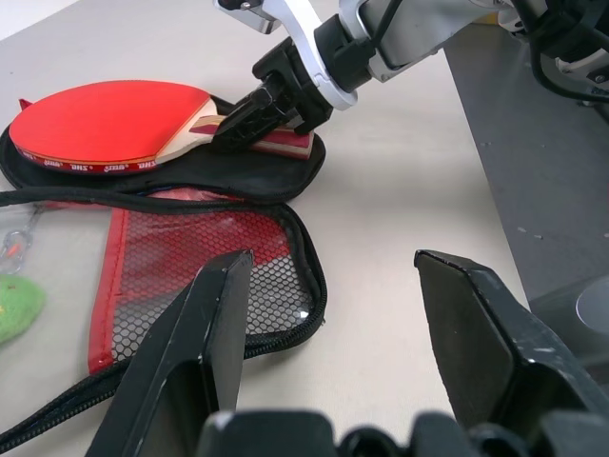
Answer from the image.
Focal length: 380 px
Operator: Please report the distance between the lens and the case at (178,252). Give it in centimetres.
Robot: 22.9 centimetres
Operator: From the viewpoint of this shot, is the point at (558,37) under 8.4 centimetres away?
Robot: No
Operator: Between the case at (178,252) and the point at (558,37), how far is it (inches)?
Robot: 9.8 inches
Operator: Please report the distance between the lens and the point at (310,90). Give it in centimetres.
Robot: 24.6 centimetres
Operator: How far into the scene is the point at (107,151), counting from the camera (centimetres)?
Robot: 26.8 centimetres
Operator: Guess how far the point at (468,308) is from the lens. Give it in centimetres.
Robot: 7.4 centimetres
